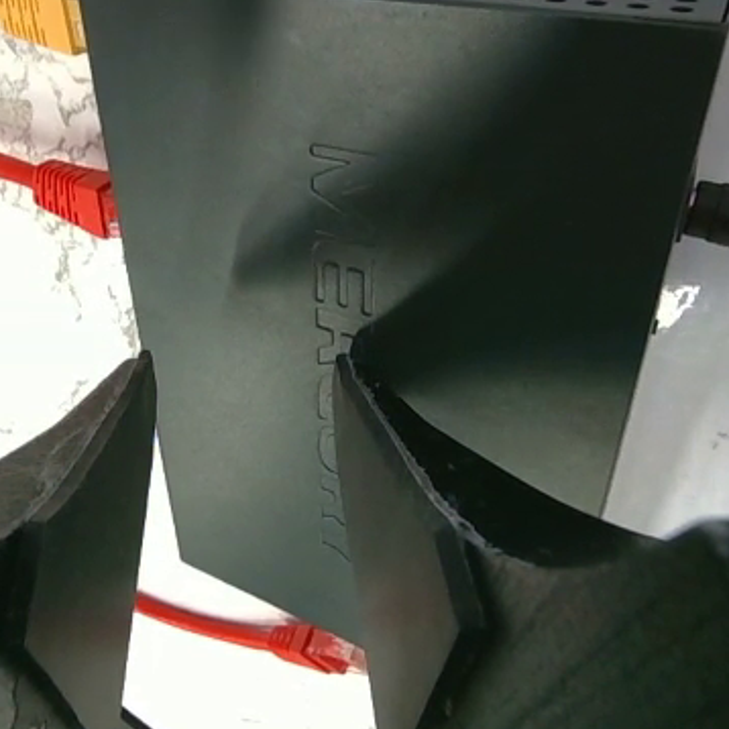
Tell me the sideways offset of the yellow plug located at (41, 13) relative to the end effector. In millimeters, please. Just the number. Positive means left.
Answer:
40
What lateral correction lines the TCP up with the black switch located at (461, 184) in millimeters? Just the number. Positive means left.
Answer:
-33
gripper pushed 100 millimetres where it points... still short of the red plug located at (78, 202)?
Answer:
No.
